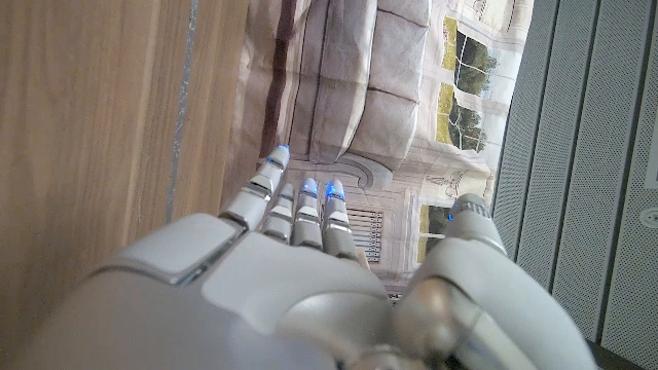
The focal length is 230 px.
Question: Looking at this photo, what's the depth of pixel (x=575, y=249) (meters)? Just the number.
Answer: 1.072

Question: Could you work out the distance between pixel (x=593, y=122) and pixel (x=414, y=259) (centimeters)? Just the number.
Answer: 118.0

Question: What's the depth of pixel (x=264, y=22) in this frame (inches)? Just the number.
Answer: 21.5

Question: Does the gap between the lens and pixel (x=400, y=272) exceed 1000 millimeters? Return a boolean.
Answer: false

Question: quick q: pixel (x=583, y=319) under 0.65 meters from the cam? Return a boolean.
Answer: false

